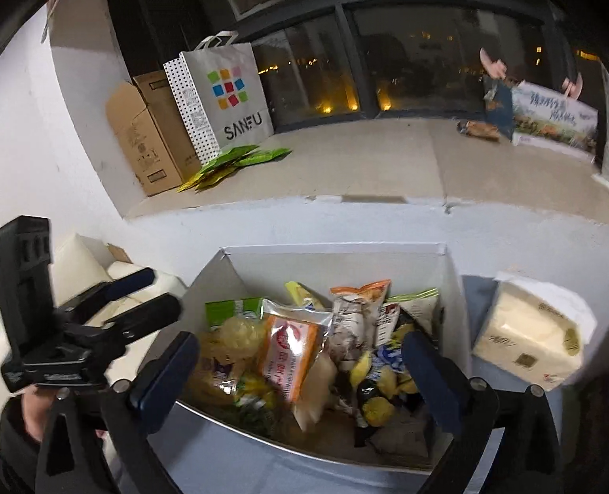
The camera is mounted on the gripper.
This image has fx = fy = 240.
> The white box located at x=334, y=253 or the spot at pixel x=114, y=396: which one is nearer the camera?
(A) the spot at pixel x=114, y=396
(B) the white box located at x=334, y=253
(A) the spot at pixel x=114, y=396
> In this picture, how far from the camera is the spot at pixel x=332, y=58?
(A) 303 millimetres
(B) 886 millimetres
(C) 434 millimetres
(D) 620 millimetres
(D) 620 millimetres
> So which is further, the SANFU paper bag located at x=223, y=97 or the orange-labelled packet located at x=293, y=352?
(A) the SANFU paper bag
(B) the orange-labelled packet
(A) the SANFU paper bag
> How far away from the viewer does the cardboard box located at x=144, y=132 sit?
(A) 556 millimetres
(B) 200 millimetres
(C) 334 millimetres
(A) 556 millimetres
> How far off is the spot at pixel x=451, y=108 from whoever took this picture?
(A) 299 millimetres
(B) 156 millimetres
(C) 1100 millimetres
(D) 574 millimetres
(D) 574 millimetres
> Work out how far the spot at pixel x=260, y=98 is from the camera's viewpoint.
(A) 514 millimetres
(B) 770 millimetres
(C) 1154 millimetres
(B) 770 millimetres
